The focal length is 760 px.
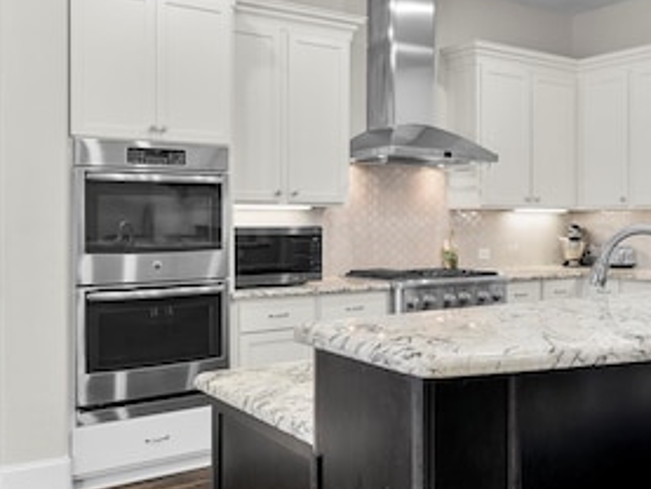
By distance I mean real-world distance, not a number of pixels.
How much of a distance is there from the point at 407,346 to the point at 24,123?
2940mm

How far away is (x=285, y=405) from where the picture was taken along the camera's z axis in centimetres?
160

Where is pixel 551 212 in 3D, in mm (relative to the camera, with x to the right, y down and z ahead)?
(1863, -261, 6089)

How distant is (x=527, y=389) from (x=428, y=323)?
9.3 inches

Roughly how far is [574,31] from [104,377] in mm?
4713

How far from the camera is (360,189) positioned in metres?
5.28

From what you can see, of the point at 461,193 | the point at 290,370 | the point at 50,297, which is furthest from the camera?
the point at 461,193

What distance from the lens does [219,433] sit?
6.10 ft

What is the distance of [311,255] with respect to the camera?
489cm

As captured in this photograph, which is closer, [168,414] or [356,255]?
[168,414]

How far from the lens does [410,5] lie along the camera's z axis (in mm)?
5099

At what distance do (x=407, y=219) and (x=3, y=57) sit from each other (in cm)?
289

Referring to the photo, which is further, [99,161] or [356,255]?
[356,255]

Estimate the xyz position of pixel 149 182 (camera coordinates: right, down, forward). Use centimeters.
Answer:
(-86, -31, 391)

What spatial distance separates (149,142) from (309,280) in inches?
55.6

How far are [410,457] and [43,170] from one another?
2905 millimetres

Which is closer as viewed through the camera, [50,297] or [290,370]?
[290,370]

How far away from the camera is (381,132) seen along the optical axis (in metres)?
4.91

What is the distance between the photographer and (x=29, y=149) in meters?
3.56

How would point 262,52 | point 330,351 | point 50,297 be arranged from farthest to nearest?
point 262,52 → point 50,297 → point 330,351

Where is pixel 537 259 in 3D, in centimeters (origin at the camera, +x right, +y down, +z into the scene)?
(175, 12, 612)

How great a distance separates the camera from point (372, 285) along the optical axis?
15.0 ft

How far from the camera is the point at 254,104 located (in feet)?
14.7
